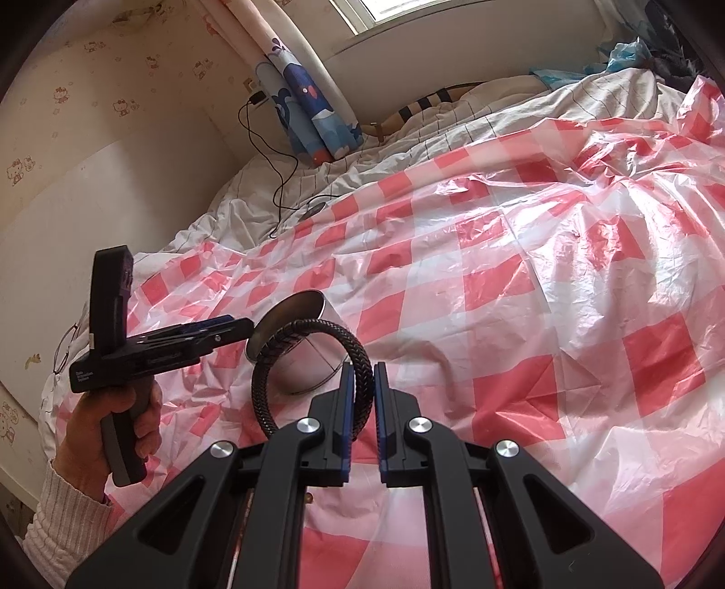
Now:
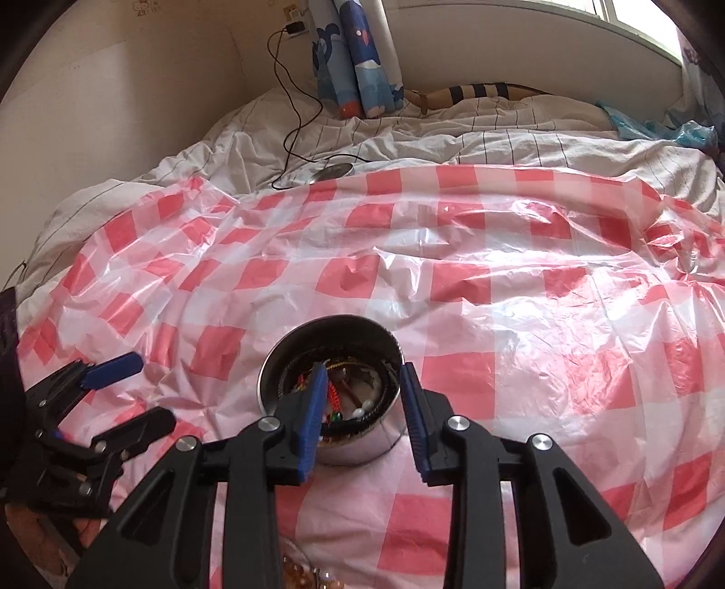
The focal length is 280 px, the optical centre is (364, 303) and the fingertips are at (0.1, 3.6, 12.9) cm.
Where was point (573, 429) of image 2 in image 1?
[462, 320]
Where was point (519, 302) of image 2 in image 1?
[434, 255]
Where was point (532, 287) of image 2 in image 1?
[446, 241]
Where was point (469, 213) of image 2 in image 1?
[399, 207]
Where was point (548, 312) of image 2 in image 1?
[459, 254]
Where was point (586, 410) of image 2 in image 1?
[478, 305]
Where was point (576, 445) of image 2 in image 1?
[465, 331]
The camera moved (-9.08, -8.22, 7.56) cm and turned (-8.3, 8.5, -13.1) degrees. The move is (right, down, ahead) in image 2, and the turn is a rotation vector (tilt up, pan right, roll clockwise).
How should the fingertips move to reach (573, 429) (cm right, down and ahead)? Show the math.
Same point in image 1: (462, 320)
Lens distortion: too large to triangulate
Depth ≈ 12.7 cm
Right of the camera ≈ 13.3 cm
Down from the camera ≈ 8.0 cm
From the fingertips = (right, down, depth) - fingertips = (13.3, 8.0, 12.7) - (0.1, 3.6, 12.9) = (13.2, 4.4, -0.2) cm
Between the fingers? no
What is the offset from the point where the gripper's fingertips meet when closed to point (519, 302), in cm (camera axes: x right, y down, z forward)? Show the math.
Same point in image 1: (434, 255)
Lens distortion: too large to triangulate
Depth ≈ 22.0 cm
Right of the camera ≈ 13.7 cm
Down from the camera ≈ -0.1 cm
From the fingertips = (right, down, depth) - fingertips = (13.7, -0.1, 22.0) - (0.1, 3.6, 12.9) = (13.6, -3.7, 9.1) cm
Between the fingers? no
